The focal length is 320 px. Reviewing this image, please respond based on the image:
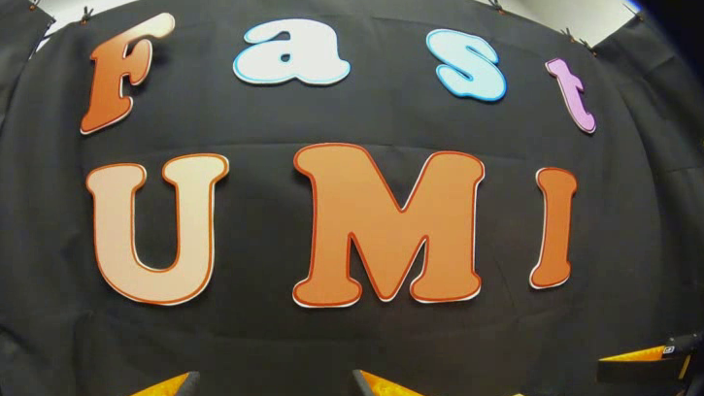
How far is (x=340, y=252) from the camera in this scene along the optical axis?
0.52m

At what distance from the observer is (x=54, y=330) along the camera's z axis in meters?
0.38

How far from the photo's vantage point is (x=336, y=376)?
1.648 ft

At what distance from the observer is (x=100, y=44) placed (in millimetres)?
563

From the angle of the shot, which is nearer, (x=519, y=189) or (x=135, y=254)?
(x=135, y=254)

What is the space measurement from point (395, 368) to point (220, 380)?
1.150 feet

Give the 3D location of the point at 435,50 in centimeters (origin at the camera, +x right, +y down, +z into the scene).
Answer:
(21.8, -39.7, 64.9)

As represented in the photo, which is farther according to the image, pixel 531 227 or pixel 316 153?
pixel 531 227

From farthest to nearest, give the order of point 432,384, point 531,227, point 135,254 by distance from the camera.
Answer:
point 531,227 → point 432,384 → point 135,254

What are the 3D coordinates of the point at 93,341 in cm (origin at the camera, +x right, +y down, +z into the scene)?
(-54.7, 34.1, 42.8)

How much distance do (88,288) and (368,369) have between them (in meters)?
0.62

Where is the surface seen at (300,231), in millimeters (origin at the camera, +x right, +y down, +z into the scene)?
(-86, 64, 513)

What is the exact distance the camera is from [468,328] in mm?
569

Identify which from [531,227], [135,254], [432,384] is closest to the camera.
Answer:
[135,254]

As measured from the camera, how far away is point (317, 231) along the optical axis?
0.51 m

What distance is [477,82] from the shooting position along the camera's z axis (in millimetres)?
664

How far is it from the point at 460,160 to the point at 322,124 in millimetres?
280

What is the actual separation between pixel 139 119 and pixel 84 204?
0.24 meters

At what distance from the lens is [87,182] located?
471 mm

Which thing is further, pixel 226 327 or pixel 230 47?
pixel 230 47

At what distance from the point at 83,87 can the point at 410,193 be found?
846mm

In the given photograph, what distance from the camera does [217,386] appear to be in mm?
457

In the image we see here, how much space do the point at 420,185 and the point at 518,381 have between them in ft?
2.12
